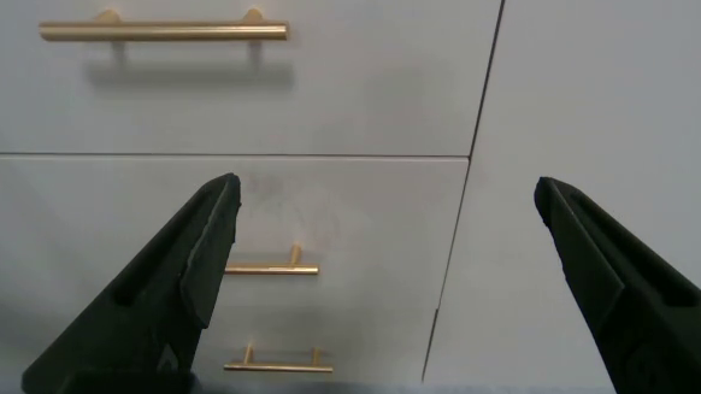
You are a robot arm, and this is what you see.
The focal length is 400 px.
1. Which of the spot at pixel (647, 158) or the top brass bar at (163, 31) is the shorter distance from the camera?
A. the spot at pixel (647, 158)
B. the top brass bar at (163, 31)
B
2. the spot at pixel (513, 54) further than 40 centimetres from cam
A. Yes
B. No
B
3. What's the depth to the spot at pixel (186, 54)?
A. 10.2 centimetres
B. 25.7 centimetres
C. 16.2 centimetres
B
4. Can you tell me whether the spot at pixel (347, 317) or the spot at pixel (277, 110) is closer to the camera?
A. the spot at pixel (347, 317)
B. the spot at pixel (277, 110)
B
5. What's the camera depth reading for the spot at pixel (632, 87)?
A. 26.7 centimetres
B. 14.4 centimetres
A
